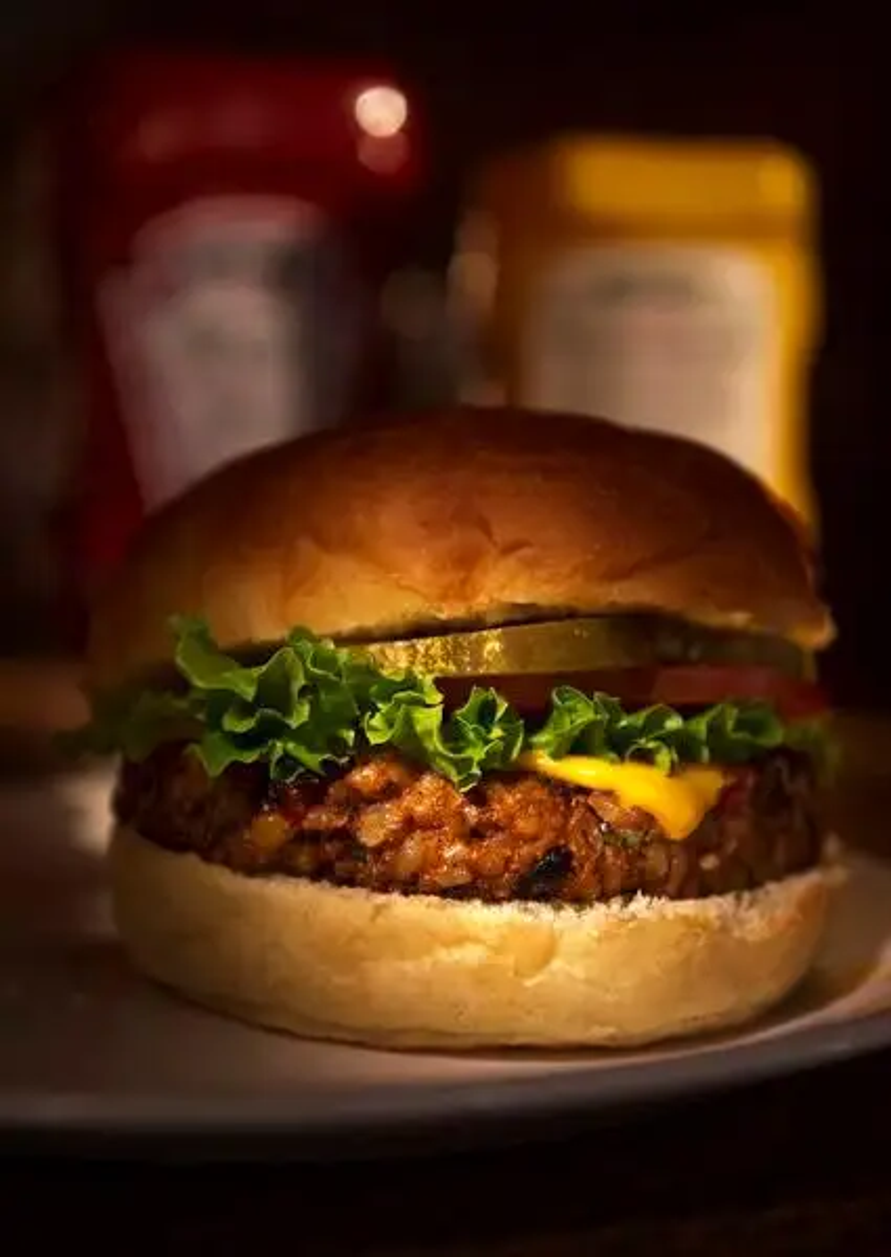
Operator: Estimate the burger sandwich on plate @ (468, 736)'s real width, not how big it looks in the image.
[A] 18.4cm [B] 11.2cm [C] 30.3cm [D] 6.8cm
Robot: B
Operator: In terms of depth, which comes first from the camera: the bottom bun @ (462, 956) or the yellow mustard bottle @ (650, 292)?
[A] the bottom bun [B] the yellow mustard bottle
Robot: A
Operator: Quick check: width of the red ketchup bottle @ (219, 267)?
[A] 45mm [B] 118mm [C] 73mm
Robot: C
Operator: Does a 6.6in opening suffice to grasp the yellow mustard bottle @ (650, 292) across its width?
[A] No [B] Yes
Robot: B
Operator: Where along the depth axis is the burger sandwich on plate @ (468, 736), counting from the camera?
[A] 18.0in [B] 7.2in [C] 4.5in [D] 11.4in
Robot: A
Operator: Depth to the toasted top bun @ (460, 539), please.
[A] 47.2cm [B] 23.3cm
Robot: A
